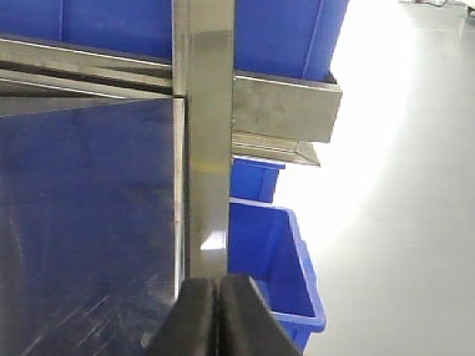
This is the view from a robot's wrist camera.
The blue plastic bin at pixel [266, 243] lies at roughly 126.6 centimetres from the camera.
